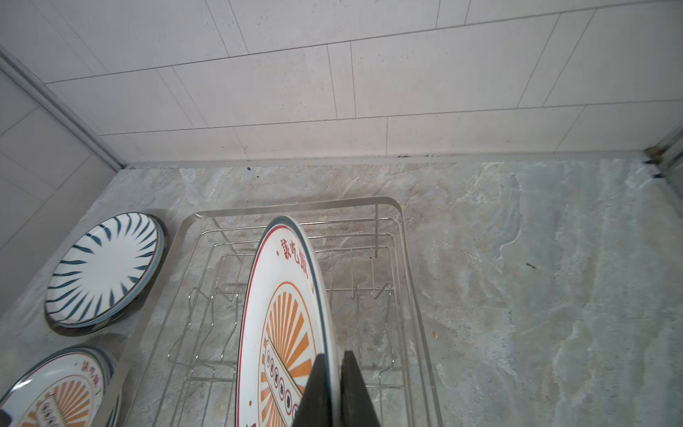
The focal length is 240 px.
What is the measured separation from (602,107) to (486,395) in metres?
0.452

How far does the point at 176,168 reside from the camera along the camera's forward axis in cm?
59.3

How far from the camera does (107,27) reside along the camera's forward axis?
1.305 ft

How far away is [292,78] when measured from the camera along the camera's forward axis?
421 mm

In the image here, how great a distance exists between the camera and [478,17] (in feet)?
1.061

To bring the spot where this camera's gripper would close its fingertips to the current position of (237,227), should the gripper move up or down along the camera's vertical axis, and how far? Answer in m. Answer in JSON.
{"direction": "up", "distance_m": 0.048}

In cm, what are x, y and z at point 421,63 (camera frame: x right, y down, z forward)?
(14.2, -23.8, 37.5)

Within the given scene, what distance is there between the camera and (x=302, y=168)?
1.699ft

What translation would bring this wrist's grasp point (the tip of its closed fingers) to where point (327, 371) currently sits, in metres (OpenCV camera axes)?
(-0.002, -0.006, -0.016)

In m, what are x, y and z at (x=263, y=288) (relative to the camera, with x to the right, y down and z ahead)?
(-0.057, 0.049, 0.204)

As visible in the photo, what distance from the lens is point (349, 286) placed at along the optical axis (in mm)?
367

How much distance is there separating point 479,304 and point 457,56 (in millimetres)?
340

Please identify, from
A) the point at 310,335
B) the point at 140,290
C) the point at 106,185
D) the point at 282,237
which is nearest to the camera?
the point at 310,335

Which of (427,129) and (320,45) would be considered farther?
(427,129)

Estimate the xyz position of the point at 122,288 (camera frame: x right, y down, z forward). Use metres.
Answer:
(-0.351, 0.096, 0.404)

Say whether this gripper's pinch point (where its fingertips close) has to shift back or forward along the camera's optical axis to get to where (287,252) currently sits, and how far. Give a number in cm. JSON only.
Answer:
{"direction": "forward", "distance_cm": 7.5}

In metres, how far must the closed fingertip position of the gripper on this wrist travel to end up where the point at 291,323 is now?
0.069

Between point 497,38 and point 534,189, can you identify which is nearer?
point 497,38

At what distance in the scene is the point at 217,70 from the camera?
1.406 feet

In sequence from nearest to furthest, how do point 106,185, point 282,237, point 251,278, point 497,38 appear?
point 282,237, point 251,278, point 497,38, point 106,185

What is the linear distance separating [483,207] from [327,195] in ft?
0.899

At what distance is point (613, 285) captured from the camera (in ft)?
1.015

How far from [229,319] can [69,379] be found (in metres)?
0.242

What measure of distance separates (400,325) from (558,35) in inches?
16.76

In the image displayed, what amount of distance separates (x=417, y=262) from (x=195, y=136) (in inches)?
21.28

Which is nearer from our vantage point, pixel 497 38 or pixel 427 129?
pixel 497 38

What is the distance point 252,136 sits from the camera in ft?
1.738
